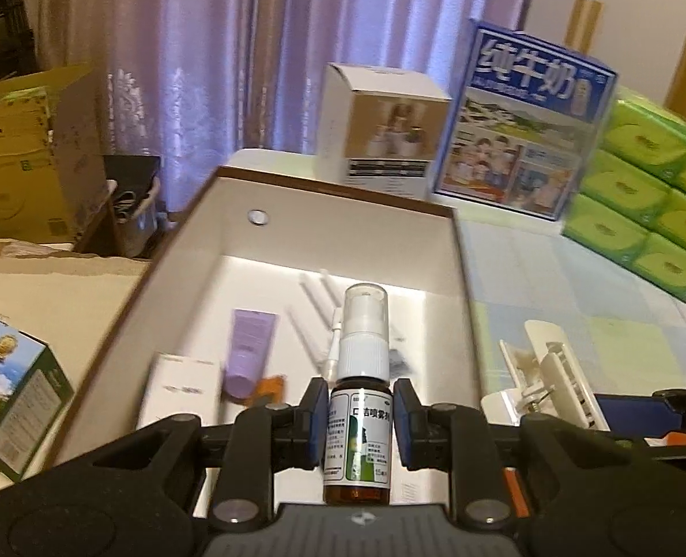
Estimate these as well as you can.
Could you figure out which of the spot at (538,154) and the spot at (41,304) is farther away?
the spot at (41,304)

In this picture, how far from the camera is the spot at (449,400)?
12.3 inches

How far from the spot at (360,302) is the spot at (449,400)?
7.0 inches

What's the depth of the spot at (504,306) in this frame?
19.5 inches

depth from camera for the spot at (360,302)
6.8 inches

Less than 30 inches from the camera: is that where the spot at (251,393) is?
yes

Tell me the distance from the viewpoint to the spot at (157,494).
2.4 inches

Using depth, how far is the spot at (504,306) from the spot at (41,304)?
33.9 inches

